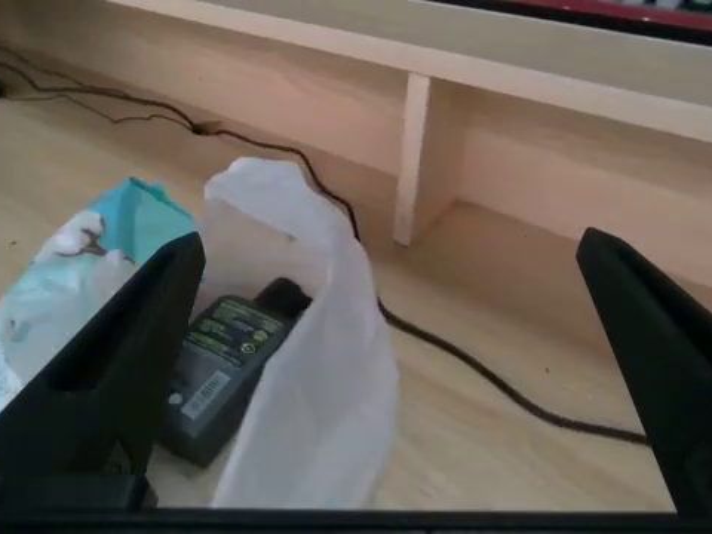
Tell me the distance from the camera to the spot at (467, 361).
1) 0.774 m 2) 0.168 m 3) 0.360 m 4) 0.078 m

3

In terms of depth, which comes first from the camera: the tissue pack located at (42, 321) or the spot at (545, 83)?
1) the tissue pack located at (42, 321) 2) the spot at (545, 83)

1

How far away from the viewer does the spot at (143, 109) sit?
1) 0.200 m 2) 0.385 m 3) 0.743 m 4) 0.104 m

3

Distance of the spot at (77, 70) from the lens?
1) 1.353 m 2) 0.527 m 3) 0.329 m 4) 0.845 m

4

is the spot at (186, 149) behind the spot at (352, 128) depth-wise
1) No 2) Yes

2

